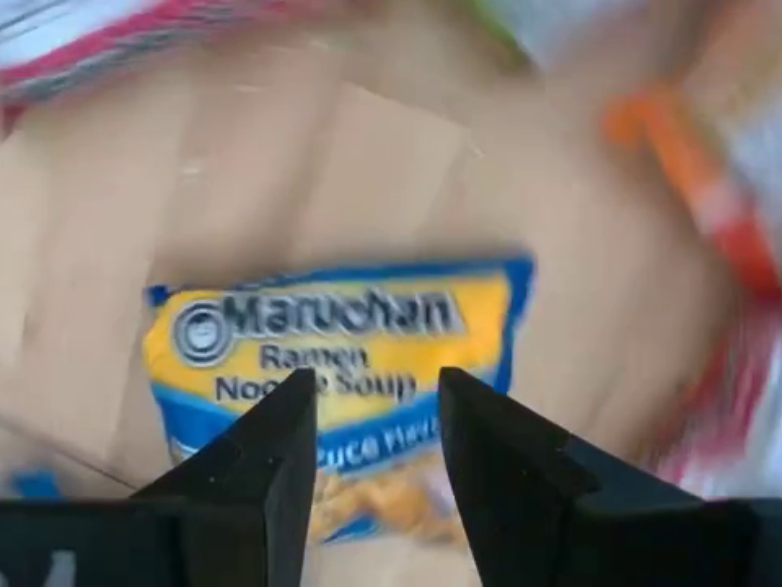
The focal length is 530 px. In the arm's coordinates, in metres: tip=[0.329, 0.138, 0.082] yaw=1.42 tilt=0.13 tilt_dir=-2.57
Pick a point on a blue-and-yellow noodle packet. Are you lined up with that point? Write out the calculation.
Blue-and-yellow noodle packet: pixel (382, 323)
Going straight down, the gripper lands at: (384, 299)
Offset right in the image ≈ -0.001 m
Offset up in the image ≈ -0.009 m
Image right, in the arm's axes = (cos(yaw), sin(yaw)) = (cos(1.42), sin(1.42)) = (0.150, 0.989)
Image up, in the arm's axes = (-sin(yaw), cos(yaw)) = (-0.989, 0.150)
Move = offset right * image right + offset up * image up = -0.001 * (0.150, 0.989) + (-0.009) * (-0.989, 0.150) = (0.009, -0.002) m
Goal = tip + move = (0.329, 0.138) + (0.009, -0.002) = (0.338, 0.136) m
Length of the move = sqrt(0.009^2 + (-0.002)^2) = 0.009 m
Lined up (within 0.02 m)? 0.009 < 0.02, so yes
